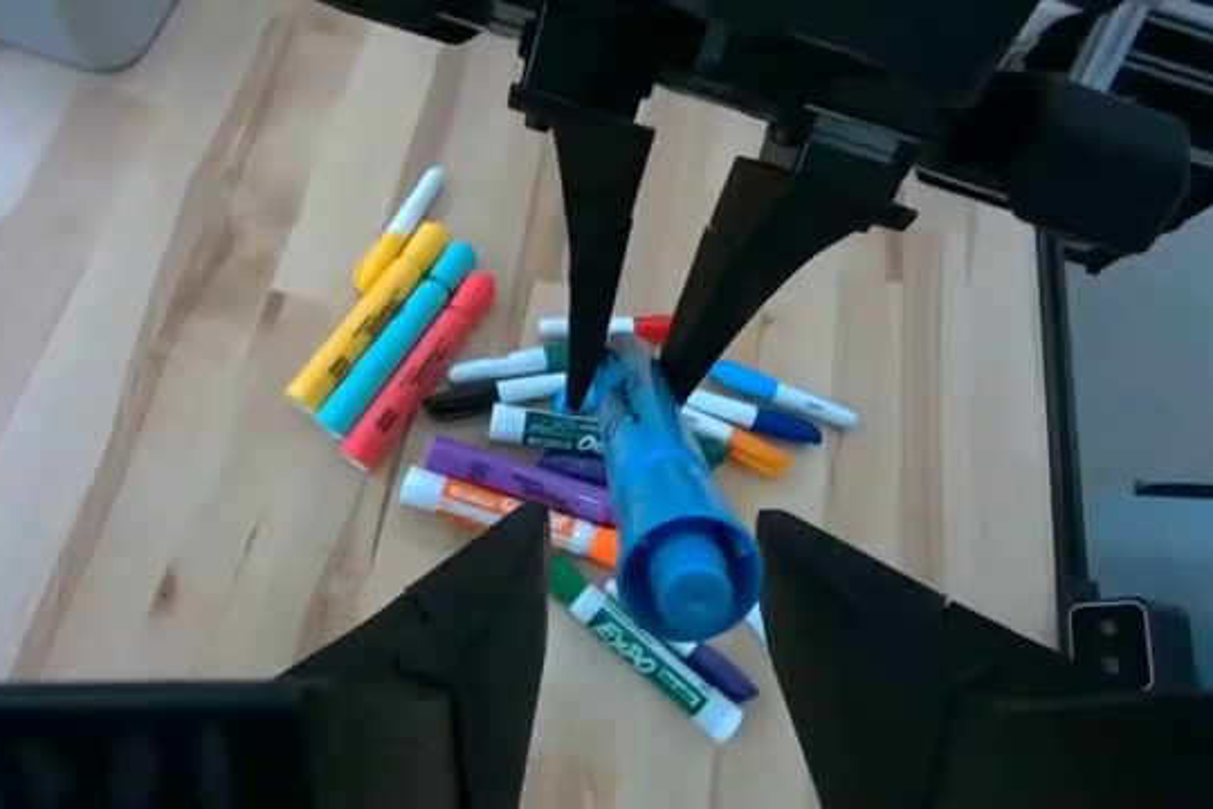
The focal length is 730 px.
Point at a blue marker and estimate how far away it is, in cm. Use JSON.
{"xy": [382, 358], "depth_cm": 35.5}
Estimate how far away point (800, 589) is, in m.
0.087
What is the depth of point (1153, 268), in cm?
163.1
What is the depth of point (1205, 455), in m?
1.488
